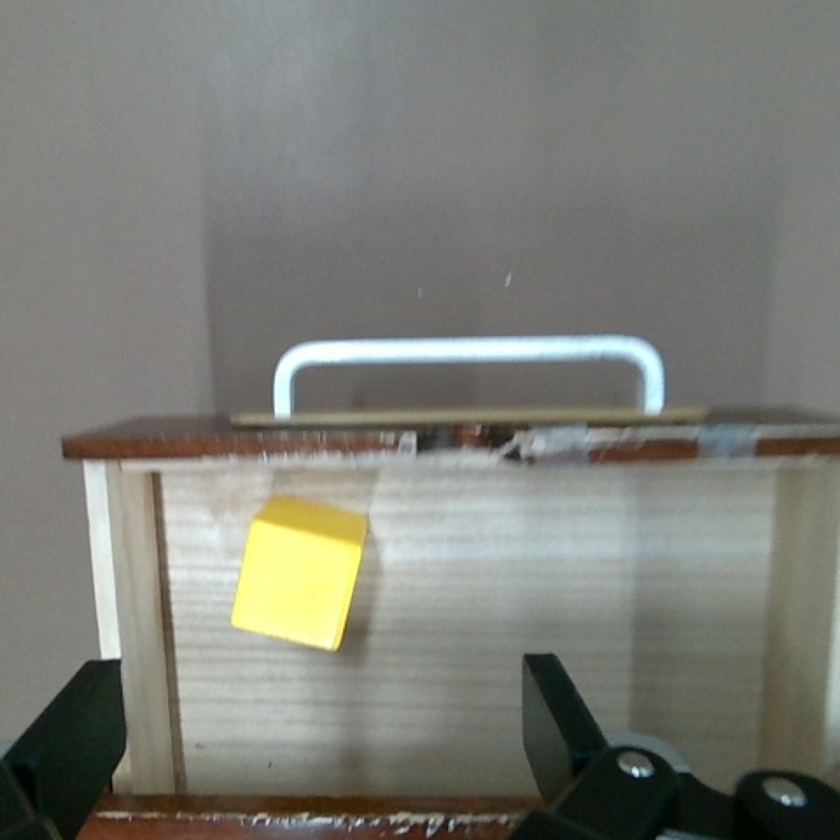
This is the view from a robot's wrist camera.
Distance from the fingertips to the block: 12.6 centimetres.
